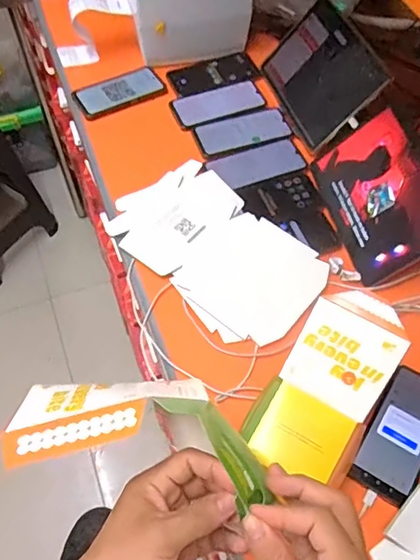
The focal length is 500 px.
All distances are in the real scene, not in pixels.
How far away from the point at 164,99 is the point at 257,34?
0.964 feet

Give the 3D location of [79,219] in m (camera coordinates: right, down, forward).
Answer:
(-0.484, -0.223, 1.880)

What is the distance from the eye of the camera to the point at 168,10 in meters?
0.967

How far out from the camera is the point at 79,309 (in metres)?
1.818

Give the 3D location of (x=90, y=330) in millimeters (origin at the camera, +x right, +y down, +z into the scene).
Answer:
(-434, 184, 1817)

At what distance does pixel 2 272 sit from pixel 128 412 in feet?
5.340

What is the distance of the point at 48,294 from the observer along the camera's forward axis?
1.821 meters

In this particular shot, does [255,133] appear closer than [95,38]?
Yes

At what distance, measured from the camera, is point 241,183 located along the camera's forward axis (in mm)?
867

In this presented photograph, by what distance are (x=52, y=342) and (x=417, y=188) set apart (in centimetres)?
141.1

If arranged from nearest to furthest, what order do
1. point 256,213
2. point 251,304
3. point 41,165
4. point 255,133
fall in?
point 251,304 → point 256,213 → point 255,133 → point 41,165

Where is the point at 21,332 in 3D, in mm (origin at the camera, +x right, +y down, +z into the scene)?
(-677, 189, 1793)

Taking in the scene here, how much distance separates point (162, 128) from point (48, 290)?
1.051 meters

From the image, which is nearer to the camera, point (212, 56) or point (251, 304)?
point (251, 304)

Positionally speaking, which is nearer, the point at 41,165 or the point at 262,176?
the point at 262,176

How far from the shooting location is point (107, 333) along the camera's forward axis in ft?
5.974

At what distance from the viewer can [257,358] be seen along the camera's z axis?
693 mm

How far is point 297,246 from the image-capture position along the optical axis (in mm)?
796

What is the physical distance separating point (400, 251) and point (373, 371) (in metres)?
0.243

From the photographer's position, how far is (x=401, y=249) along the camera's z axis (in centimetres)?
73.4

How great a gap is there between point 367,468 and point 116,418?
391 millimetres

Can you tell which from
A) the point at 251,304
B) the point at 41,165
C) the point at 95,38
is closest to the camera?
the point at 251,304

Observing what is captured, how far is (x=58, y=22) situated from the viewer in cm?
118.3
